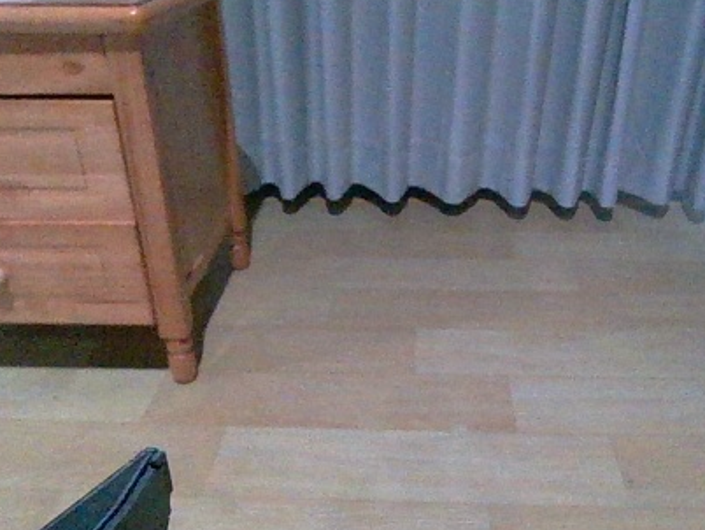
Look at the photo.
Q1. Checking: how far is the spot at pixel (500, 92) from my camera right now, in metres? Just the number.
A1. 1.324

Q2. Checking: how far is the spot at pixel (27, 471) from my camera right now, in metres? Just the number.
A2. 0.857

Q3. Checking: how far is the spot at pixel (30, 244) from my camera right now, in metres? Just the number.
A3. 0.896

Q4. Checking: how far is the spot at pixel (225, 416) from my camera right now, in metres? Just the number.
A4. 0.940

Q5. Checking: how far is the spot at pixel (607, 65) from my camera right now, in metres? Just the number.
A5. 1.269

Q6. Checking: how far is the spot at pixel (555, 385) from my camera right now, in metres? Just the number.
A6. 0.978

